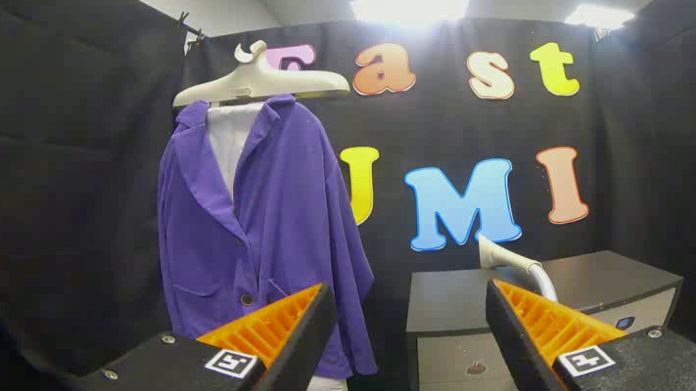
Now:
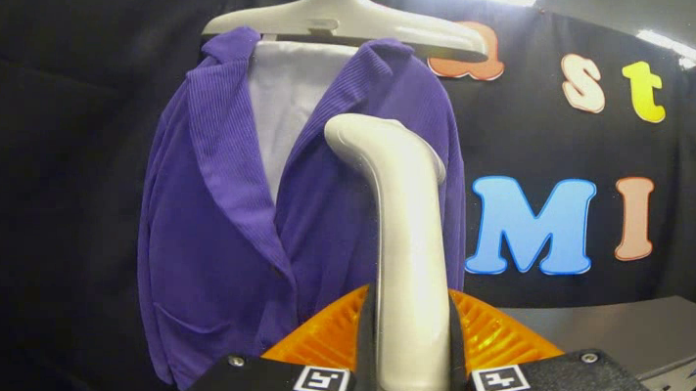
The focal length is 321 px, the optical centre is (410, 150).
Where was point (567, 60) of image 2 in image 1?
[472, 58]
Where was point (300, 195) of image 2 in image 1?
[245, 195]
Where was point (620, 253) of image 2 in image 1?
[554, 218]
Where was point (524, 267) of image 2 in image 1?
[461, 240]
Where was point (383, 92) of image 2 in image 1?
[279, 129]
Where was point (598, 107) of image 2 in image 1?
[507, 93]
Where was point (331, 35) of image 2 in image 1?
[250, 97]
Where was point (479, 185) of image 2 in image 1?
[409, 178]
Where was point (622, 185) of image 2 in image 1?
[542, 157]
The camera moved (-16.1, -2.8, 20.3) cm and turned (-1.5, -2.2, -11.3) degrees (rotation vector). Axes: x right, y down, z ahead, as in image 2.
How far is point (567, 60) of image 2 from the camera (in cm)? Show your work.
In image 1: (472, 58)
Lens distortion: too large to triangulate
Depth ≈ 94.1 cm
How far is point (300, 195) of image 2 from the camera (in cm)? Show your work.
In image 1: (245, 195)
Lens distortion: too large to triangulate
Depth ≈ 28.2 cm
